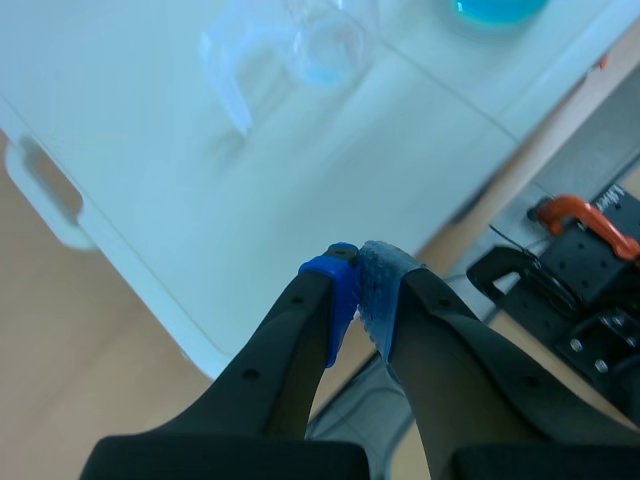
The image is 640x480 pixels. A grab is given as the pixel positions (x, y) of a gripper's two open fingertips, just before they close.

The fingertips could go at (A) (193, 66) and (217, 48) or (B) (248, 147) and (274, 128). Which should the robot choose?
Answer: A

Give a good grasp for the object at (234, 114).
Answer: [[193, 68], [219, 47]]

